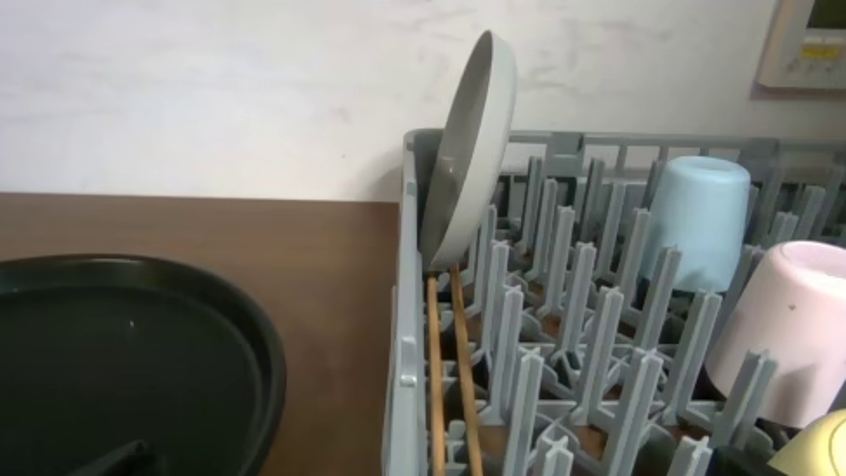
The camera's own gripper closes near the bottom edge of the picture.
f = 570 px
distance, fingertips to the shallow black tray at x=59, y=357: 37.3 centimeters.
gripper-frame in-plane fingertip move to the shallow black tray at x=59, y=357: 24.9 centimeters left, 13.9 centimeters down.
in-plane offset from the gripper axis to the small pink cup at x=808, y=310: 18.9 centimeters right, 6.6 centimeters down.
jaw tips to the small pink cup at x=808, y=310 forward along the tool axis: 17.7 centimeters.
